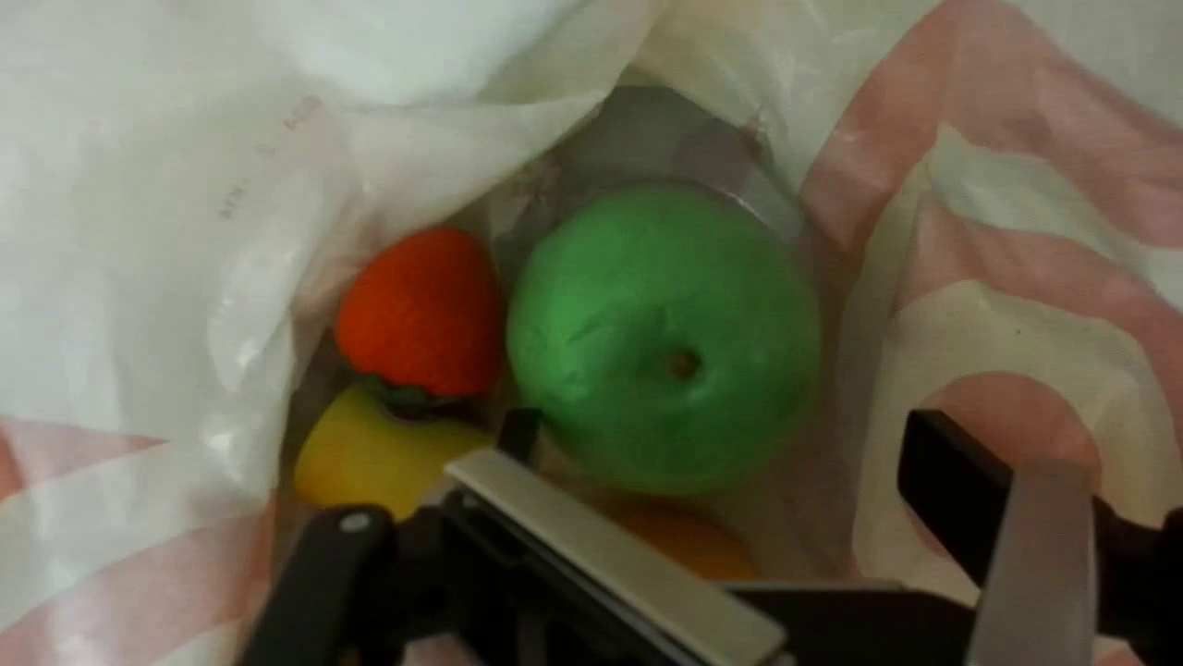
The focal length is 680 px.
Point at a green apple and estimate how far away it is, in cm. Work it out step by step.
Location: (663, 336)
Opposite edges: (567, 220), (768, 458)
Size in pixels = sqrt((768 - 567)**2 + (458 - 220)**2) = 312 px
Actual size ~ 7.5 cm
Distance = focal length * actual size / size in pixels = 680 * 7.5 / 312 = 16.3 cm
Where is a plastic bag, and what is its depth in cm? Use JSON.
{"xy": [992, 252], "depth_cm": 16.9}
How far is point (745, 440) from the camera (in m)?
0.157
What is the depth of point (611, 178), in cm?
20.0
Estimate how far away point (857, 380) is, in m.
0.191
